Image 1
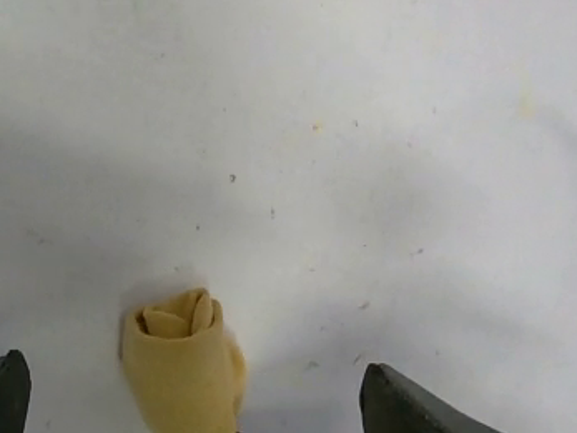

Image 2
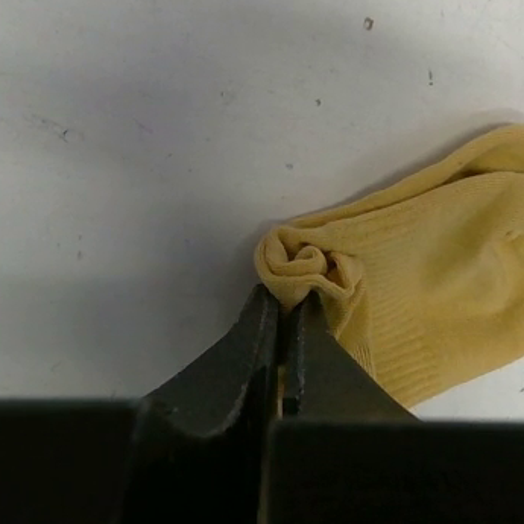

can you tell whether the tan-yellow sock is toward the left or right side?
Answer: Right.
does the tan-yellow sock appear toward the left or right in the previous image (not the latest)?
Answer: Left.
